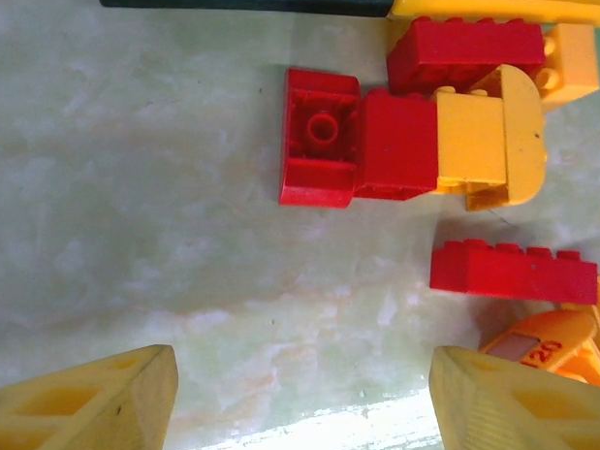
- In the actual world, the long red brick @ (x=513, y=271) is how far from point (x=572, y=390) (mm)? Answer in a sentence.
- The segment joining the long red brick @ (x=513, y=271) and point (x=572, y=390) has a length of 102 mm.
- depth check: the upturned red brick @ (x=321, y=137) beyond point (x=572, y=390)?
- Yep.
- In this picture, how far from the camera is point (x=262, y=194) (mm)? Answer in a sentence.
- Measured from the camera, point (x=262, y=194) is 177 mm away.
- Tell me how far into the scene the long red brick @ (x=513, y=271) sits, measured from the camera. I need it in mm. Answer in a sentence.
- The long red brick @ (x=513, y=271) lies at roughly 161 mm from the camera.
